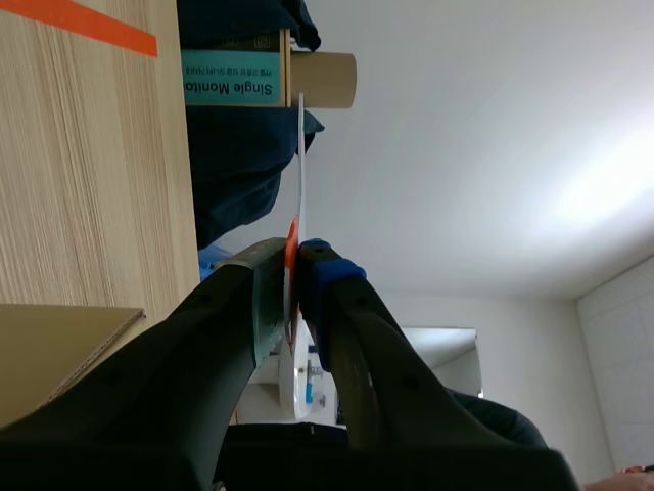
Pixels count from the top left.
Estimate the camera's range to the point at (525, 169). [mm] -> 1370 mm from the camera.
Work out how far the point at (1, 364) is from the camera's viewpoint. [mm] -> Roughly 133 mm.
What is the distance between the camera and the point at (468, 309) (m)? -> About 2.434 m.
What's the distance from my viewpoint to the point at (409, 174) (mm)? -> The point at (409, 174) sits about 1448 mm away.
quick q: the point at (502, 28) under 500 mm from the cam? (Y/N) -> N
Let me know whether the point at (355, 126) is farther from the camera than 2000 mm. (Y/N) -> N
